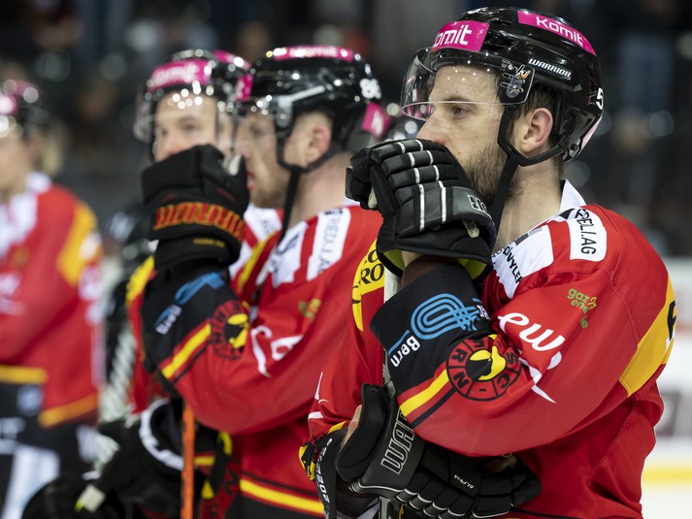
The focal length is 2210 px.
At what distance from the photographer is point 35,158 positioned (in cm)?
863

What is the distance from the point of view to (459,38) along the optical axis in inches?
126

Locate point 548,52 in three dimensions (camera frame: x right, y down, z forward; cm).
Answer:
(28, -29, 309)

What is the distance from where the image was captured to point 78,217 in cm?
855

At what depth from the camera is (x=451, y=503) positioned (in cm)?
280

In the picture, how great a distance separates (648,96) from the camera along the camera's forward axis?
39.6ft

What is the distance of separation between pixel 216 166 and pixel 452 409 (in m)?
1.57

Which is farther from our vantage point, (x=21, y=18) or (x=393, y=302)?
(x=21, y=18)

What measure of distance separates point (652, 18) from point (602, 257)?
9.81m

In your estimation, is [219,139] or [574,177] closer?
[219,139]

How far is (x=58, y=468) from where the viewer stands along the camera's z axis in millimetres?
8483

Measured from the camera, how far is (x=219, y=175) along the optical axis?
13.7 ft

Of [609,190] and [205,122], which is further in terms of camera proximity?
[609,190]

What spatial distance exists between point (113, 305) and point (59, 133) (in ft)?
17.4

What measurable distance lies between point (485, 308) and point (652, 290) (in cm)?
27

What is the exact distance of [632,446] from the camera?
3000 millimetres

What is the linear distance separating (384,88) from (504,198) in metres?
8.83

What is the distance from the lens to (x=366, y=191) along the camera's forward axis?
3.00m

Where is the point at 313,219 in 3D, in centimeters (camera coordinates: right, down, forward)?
(-6, -7, 414)

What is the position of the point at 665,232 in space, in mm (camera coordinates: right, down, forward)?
(1620, -138, 11187)

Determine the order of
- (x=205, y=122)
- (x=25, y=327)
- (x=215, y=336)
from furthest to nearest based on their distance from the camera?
1. (x=25, y=327)
2. (x=205, y=122)
3. (x=215, y=336)

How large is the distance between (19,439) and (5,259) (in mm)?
686

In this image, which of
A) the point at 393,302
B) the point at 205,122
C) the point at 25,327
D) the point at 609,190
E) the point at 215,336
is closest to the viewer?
the point at 393,302
